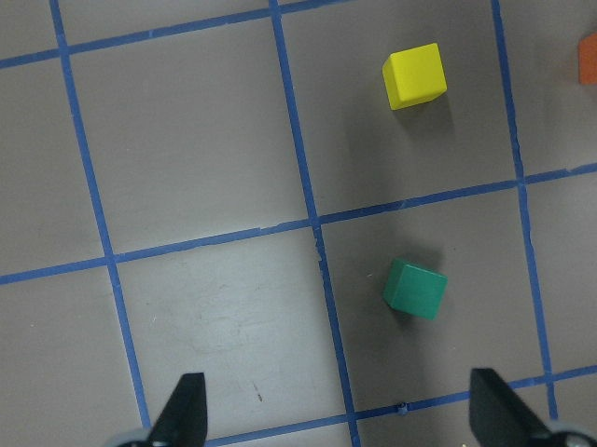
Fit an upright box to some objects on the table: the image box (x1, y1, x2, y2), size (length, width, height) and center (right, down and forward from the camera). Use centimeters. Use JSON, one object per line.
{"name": "yellow cube", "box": [382, 43, 447, 110], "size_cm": [5.5, 5.4, 5.0], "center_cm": [11.9, -15.1, 46.2]}
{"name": "green cube", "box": [383, 258, 447, 319], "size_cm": [5.6, 5.0, 5.1], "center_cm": [12.4, 6.9, 47.7]}

